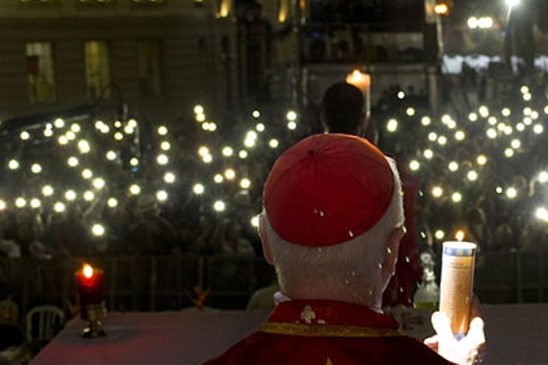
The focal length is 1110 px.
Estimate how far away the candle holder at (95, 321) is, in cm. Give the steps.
Edge pixels: (94, 303), (94, 338)
True size ≈ 14.8 cm
Size in the image = 338 − 303 = 35 px
Distance from the camera = focal length × true size ÷ size in the image = 1110 × 14.8 ÷ 35 = 469.4 cm
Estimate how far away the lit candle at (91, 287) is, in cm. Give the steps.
Edge pixels: (87, 263), (91, 304)
True size ≈ 17.9 cm
Size in the image = √((91 − 87)² + (304 − 263)²) = 41 px
Distance from the camera = focal length × true size ÷ size in the image = 1110 × 17.9 ÷ 41 = 484.6 cm
